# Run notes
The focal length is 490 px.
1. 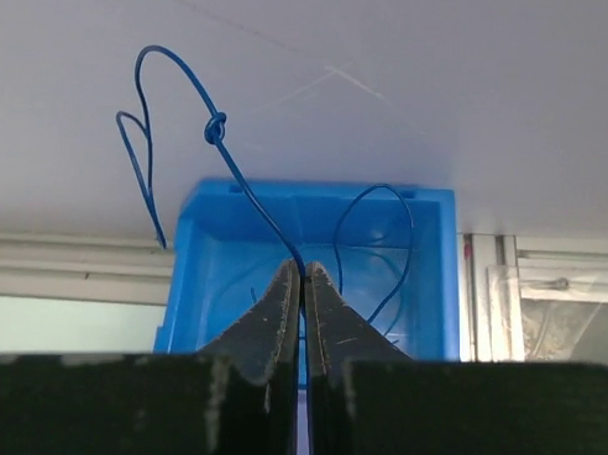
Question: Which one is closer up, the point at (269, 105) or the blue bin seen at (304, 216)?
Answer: point at (269, 105)

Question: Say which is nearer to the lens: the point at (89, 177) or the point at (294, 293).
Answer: point at (294, 293)

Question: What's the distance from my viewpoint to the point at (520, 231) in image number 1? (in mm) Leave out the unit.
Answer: 449

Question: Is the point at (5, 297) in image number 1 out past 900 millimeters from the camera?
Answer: No.

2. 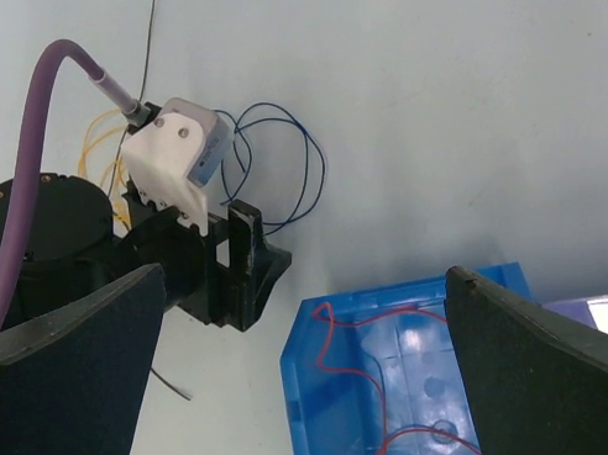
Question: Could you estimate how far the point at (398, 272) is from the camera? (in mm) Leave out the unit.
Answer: 389

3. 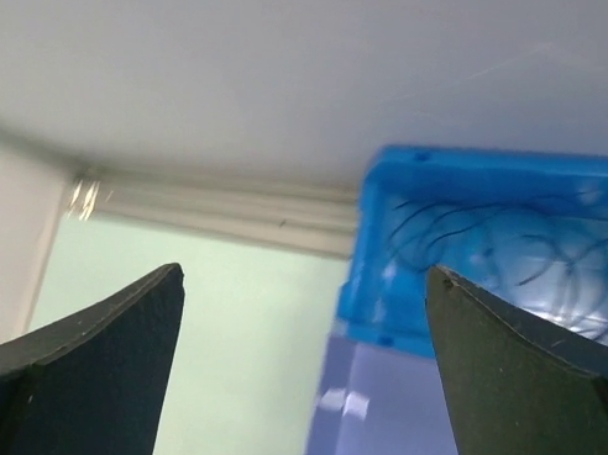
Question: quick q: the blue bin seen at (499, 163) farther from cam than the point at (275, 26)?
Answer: Yes.

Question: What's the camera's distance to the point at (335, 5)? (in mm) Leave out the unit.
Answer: 207

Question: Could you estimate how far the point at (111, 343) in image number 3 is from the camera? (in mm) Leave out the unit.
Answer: 96

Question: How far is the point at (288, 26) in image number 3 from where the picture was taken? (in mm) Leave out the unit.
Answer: 233

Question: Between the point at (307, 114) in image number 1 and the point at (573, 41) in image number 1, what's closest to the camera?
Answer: point at (573, 41) in image number 1

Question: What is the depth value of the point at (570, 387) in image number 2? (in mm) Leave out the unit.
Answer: 79

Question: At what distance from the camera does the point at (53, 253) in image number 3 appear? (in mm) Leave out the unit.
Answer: 683

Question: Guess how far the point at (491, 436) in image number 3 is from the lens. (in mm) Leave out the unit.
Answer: 98

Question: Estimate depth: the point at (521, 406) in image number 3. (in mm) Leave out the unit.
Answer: 84

